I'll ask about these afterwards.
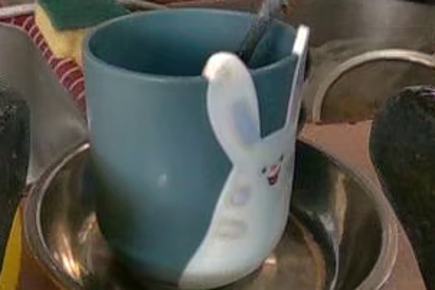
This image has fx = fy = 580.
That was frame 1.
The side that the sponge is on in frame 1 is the left.
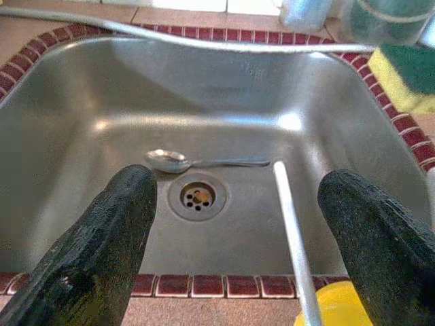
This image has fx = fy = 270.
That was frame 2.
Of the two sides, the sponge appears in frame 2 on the right.
